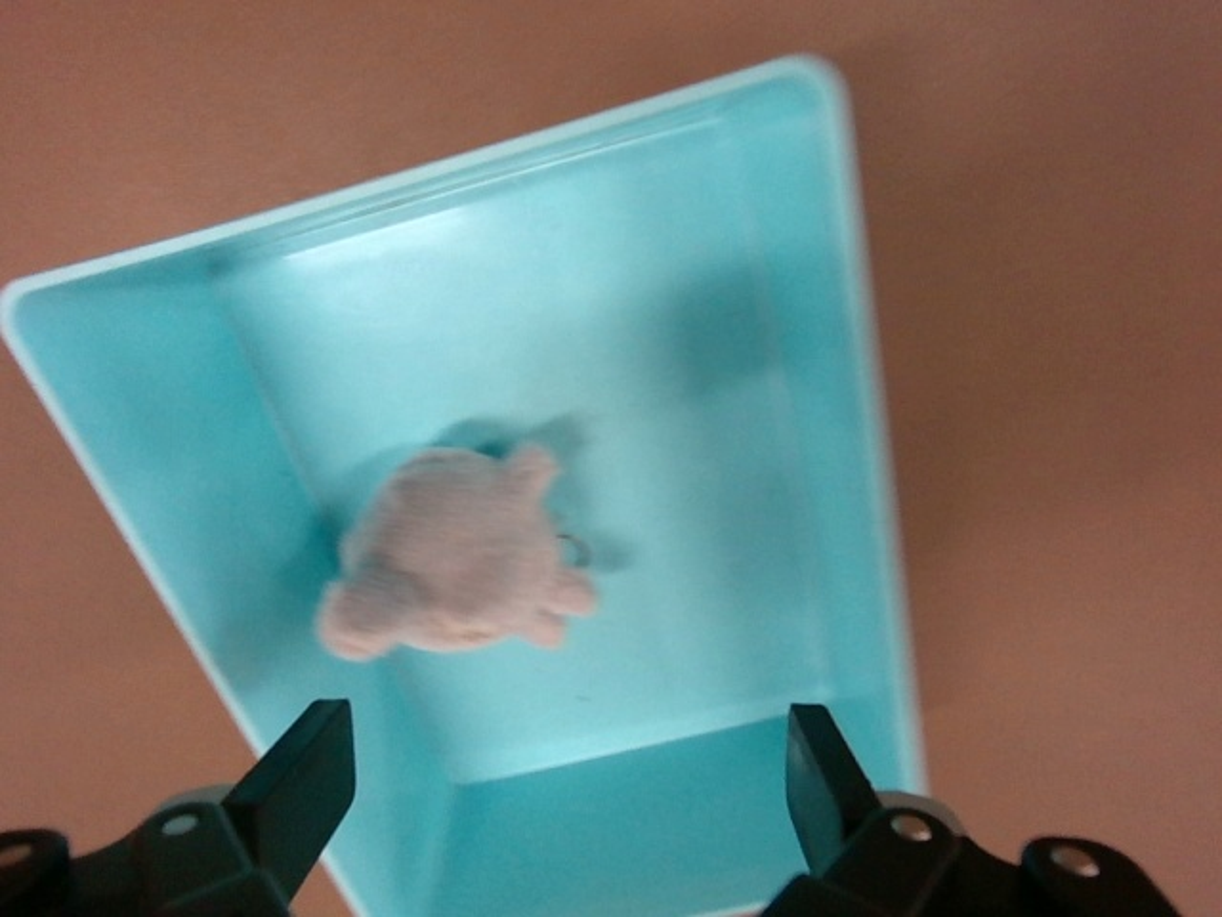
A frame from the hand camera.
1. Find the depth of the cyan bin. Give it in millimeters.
230 mm
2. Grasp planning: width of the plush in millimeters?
89 mm
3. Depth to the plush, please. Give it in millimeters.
280 mm
